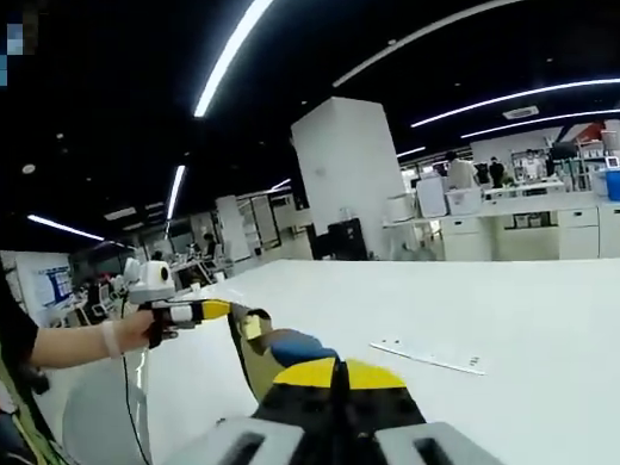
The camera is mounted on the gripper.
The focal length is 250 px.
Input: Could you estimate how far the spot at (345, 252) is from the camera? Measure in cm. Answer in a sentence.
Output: The camera is separated from the spot at (345, 252) by 286.5 centimetres.
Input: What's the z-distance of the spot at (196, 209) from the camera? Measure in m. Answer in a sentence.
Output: The z-distance from the camera to the spot at (196, 209) is 5.959 metres.
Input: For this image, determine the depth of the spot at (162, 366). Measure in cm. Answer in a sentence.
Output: The camera sees the spot at (162, 366) at a depth of 62.8 centimetres.
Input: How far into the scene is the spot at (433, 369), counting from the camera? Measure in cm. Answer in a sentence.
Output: From the viewpoint of this photo, the spot at (433, 369) is 38.4 centimetres away.
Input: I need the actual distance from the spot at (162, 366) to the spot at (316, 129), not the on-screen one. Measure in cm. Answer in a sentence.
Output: The estimated distance from the spot at (316, 129) to the spot at (162, 366) is 320.1 centimetres.
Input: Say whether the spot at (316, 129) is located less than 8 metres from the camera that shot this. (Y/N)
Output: Y
